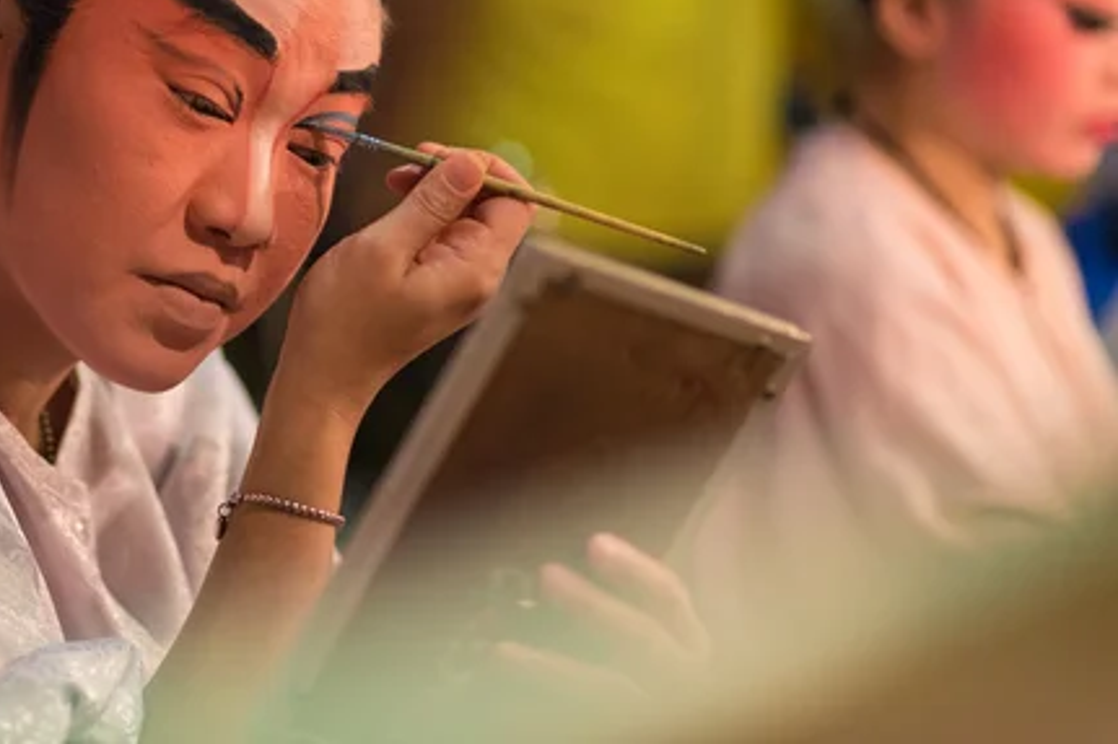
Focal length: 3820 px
Input: I want to know how far the beaded bracelet at x=273, y=506 is from the makeup brush at x=504, y=187. (Unit: centimeters) Leave out the unit.
Output: 16
Input: how long is the makeup brush
(Unit: centimeters) Leave out the unit.
Output: 18
Input: In this picture, how far from the camera is the beaded bracelet (centimeters)? Leave out the unit.
Output: 157
Input: What's the distance from my viewpoint to the makeup brush (centimeters)? Leave out the unit.
Output: 160
